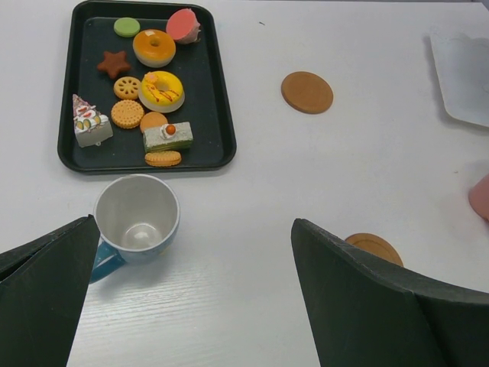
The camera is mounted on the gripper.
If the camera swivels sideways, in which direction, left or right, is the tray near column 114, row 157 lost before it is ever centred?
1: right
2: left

1: right

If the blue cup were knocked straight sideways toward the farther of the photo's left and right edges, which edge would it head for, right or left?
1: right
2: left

1: right

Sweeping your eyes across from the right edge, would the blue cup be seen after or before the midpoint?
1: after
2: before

1: after

